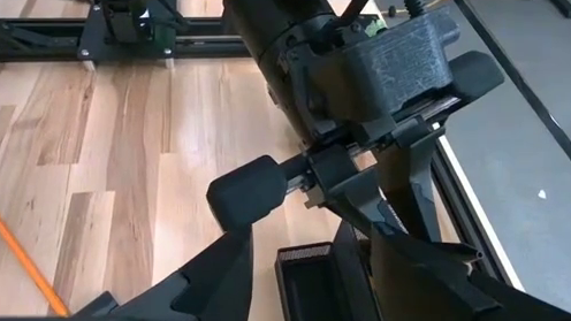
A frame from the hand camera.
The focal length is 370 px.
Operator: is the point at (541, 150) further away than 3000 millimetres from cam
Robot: No.
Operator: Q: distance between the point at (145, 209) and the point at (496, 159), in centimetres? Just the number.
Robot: 163.0
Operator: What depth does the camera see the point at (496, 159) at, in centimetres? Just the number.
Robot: 161.8
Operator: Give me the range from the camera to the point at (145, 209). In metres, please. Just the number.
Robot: 0.383
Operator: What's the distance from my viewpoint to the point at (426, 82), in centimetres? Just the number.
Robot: 17.3
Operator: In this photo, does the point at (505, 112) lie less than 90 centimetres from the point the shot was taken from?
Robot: No.
